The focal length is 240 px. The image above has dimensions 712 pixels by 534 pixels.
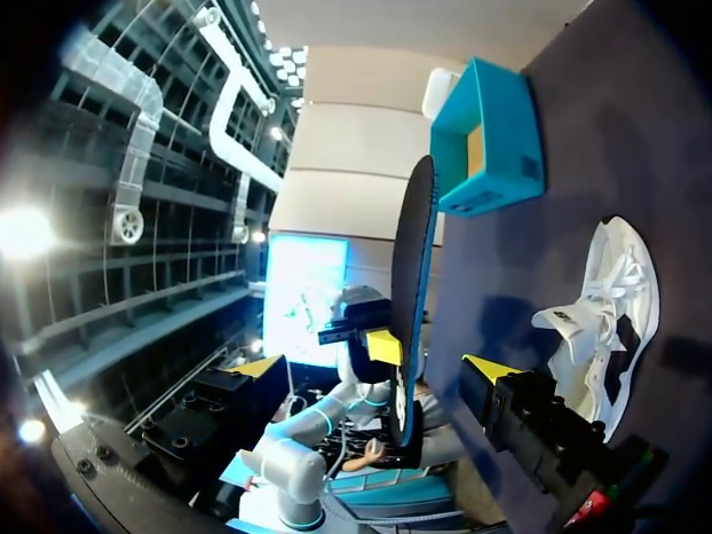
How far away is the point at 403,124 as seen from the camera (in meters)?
2.095

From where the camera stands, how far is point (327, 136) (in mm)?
2106

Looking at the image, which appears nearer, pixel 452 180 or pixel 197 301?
pixel 452 180

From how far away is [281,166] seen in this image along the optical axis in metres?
6.018

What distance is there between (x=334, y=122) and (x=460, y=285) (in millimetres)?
2129

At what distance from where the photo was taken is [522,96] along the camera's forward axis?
1.035ft

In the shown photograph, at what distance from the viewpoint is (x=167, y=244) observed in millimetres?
3988

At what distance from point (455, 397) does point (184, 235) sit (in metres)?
5.821

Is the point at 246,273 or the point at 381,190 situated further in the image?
the point at 246,273

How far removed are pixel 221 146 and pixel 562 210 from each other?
538.9 cm

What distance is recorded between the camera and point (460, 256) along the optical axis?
28.49 inches

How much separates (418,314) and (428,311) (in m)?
2.023

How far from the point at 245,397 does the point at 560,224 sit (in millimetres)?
456

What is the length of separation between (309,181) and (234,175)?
4.756 metres

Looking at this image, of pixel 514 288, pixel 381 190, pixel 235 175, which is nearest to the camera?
pixel 514 288

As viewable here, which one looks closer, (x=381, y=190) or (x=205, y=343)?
(x=381, y=190)

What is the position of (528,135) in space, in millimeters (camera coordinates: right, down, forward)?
(320, -254, 320)

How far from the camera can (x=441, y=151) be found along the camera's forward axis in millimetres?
665

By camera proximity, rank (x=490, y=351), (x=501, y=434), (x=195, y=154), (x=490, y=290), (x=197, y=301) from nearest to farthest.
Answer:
(x=501, y=434)
(x=490, y=351)
(x=490, y=290)
(x=195, y=154)
(x=197, y=301)

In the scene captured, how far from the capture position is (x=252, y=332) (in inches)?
254.48

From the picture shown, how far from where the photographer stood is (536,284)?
35.1cm

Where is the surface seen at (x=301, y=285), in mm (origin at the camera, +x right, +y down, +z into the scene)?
(-427, 146, 1852)

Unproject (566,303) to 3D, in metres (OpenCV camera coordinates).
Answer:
(0.326, 0.055, 0.267)
